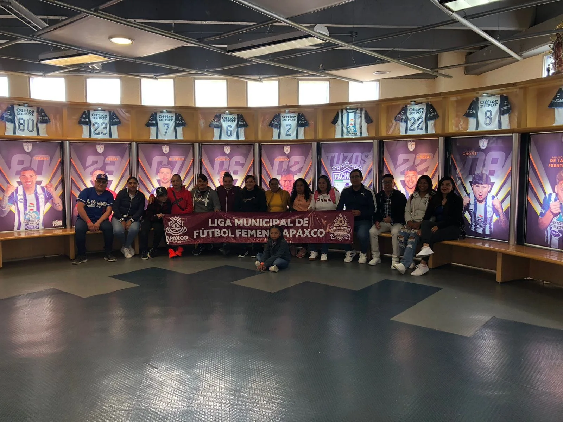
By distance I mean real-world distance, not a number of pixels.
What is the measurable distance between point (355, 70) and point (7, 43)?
23.0 ft

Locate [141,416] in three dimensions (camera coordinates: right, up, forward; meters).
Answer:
(-0.92, -1.35, 2.91)

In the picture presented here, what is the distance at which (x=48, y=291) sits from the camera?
235 inches

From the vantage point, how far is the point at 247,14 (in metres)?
7.79

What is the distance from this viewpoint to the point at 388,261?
8062mm

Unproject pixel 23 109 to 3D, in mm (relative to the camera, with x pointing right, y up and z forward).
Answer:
(-4899, 1927, 8375)

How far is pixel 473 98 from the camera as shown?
760 centimetres

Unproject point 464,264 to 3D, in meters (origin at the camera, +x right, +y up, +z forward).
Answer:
(3.15, -0.92, 7.61)

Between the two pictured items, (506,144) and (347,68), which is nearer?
(506,144)

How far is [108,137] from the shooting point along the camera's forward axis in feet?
30.0

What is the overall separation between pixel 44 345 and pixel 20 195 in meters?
5.22

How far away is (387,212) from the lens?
7.99 m

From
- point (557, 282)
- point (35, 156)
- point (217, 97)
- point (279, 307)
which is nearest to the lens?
point (279, 307)

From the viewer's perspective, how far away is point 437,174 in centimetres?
798

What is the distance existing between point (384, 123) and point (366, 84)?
256 inches

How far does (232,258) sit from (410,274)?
126 inches

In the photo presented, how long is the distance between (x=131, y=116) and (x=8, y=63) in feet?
15.3

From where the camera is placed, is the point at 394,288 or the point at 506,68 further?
the point at 506,68

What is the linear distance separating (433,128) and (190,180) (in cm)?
514

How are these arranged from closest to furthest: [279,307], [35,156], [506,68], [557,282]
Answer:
[279,307]
[557,282]
[35,156]
[506,68]

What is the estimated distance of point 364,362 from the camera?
12.3ft

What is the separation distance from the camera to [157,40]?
21.3ft

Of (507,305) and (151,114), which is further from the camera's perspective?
(151,114)
